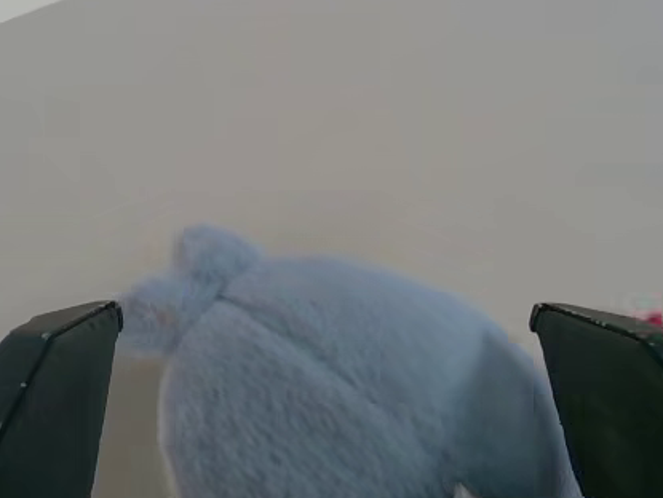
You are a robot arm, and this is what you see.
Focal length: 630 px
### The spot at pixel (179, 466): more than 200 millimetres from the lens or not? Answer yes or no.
no

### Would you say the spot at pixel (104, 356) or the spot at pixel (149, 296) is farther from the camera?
the spot at pixel (149, 296)

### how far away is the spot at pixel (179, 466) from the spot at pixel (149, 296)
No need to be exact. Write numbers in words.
forty millimetres

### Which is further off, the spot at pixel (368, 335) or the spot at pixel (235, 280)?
the spot at pixel (235, 280)

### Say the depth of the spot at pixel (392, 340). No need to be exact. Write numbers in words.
one hundred one millimetres

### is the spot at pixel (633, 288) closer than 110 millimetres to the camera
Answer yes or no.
no

